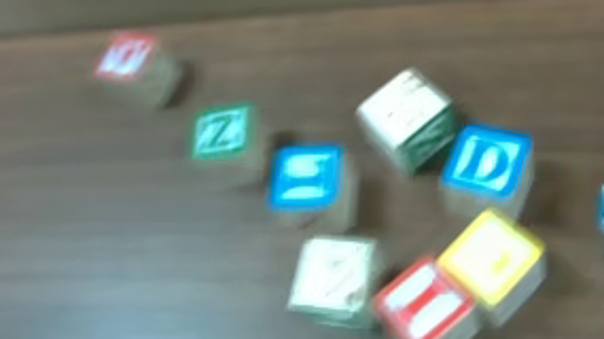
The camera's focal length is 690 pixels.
Prompt: After swapping the positions of the yellow block at pixel x=492, y=253 and the blue block at pixel x=304, y=187 in an editor, which side of the yellow block at pixel x=492, y=253 is the blue block at pixel x=304, y=187 on, left or right?
A) left
B) right
Response: B)

Prompt: Would shifting the yellow block at pixel x=492, y=253 a little to the right in the picture bring it closer to the blue block at pixel x=304, y=187 there?
A) no
B) yes
Response: A)

